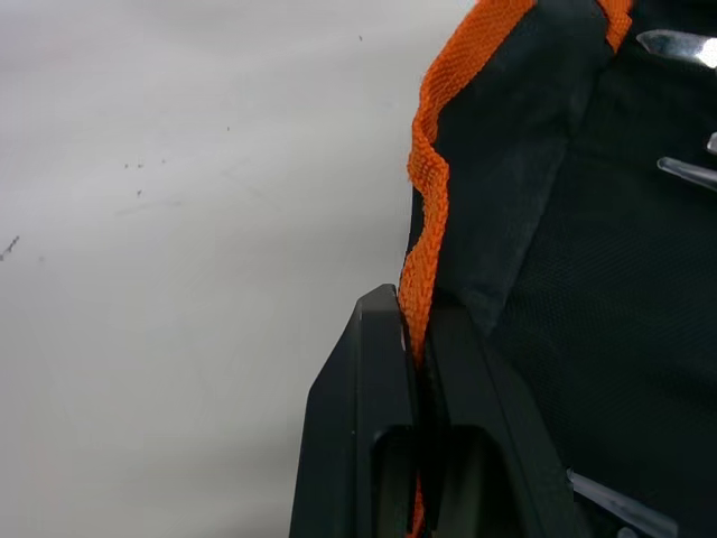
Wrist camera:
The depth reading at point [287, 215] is 13cm.
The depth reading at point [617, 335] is 10cm.
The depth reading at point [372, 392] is 6cm.
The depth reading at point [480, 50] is 10cm.
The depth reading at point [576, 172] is 13cm.
